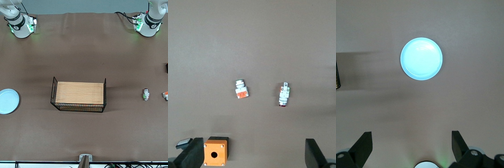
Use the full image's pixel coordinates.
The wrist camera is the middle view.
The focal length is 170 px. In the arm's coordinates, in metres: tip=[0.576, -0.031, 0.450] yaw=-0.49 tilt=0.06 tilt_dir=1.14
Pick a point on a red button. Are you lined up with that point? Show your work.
Red button: pixel (284, 94)
Spot straight below the gripper: (263, 96)
Error right in the image ~ 0.072 m
Error up in the image ~ 0.009 m
Image right, in the arm's axes = (cos(yaw), sin(yaw)) = (cos(-0.49), sin(-0.49)) = (0.882, -0.471)
Image up, in the arm's axes = (-sin(yaw), cos(yaw)) = (0.471, 0.882)
Move = error right * image right + error up * image up = 0.072 * (0.882, -0.471) + 0.009 * (0.471, 0.882) = (0.068, -0.026) m
Target = tip + move = (0.576, -0.031) + (0.068, -0.026) = (0.644, -0.057) m
Distance to move = sqrt(0.068**2 + (-0.026)**2) = 0.073 m
Lined up (within 0.02 m)? 0.073 >= 0.02, so no
